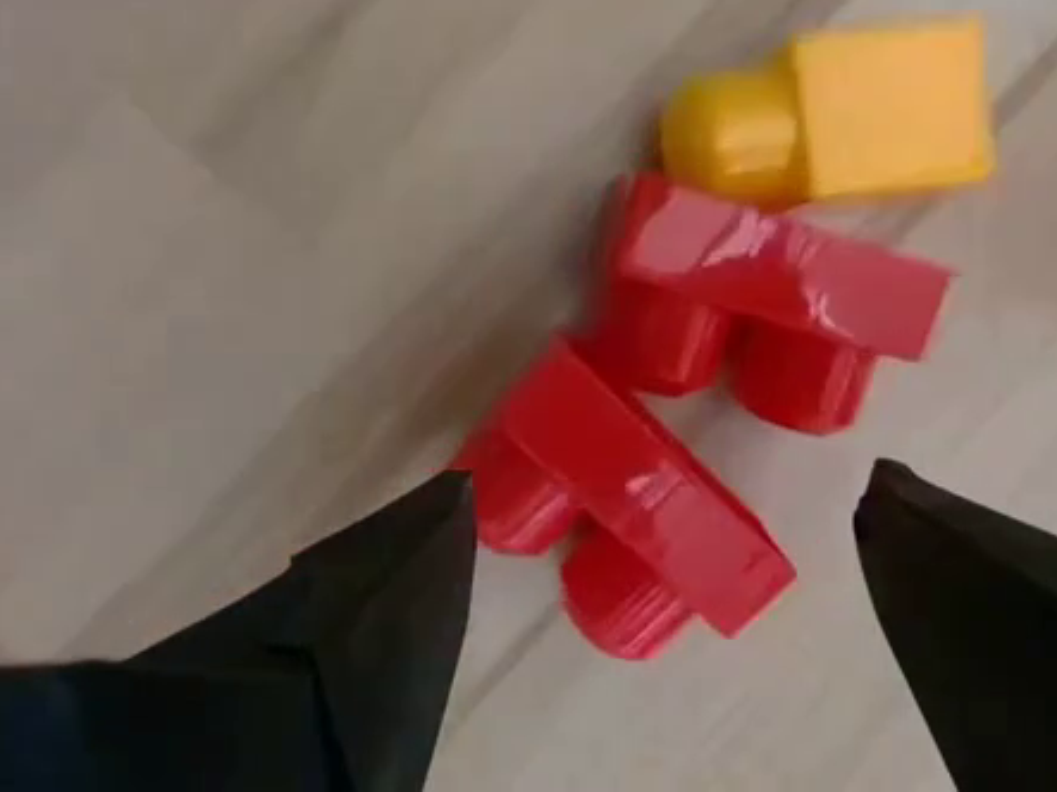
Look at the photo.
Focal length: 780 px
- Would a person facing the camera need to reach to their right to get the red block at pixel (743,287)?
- No.
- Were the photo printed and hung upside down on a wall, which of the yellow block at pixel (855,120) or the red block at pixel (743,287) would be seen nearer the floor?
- The yellow block.
